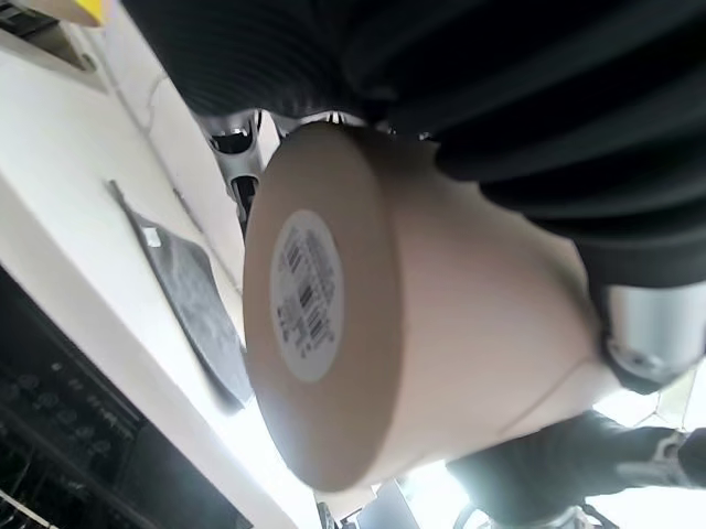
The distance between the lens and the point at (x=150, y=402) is 33.1 cm.
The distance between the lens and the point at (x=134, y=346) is 30.8 cm.
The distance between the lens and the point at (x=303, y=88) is 8.0 cm.
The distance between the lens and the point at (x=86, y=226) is 30.7 cm.
